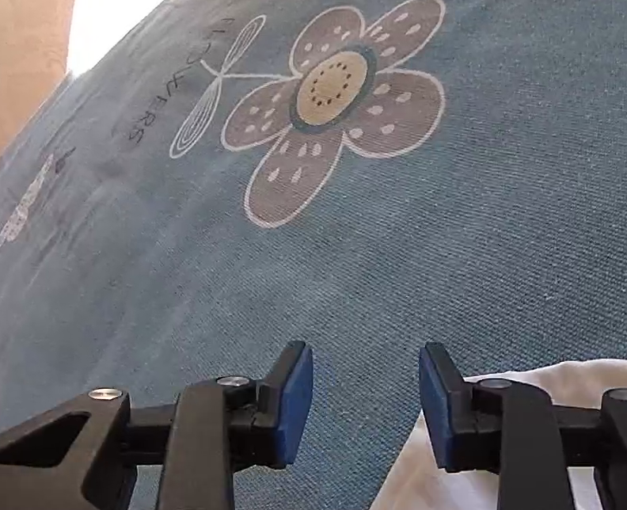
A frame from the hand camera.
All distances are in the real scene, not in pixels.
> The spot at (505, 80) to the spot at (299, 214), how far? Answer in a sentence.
The distance separating the spot at (505, 80) and the spot at (299, 214) is roughly 0.110m.
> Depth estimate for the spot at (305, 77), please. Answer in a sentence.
The depth of the spot at (305, 77) is 0.334m.
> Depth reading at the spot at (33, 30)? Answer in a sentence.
The spot at (33, 30) lies at roughly 1.310m from the camera.
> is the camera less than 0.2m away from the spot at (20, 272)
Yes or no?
No.
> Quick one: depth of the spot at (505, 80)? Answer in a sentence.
The distance from the camera to the spot at (505, 80) is 0.235m.
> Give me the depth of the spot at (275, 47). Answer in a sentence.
Along the camera's viewing axis, the spot at (275, 47) is 0.381m out.
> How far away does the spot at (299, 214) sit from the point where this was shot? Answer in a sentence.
The spot at (299, 214) is at a depth of 0.270m.
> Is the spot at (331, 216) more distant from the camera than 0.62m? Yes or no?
No.
